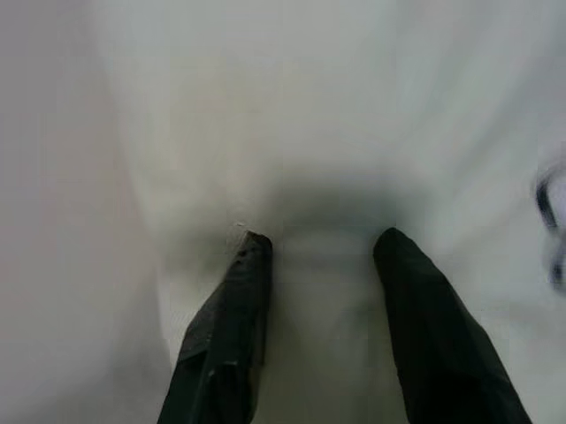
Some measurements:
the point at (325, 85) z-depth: 9.4 cm
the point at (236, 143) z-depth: 9.9 cm
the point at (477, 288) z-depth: 10.3 cm
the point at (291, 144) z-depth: 9.8 cm
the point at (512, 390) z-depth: 6.2 cm
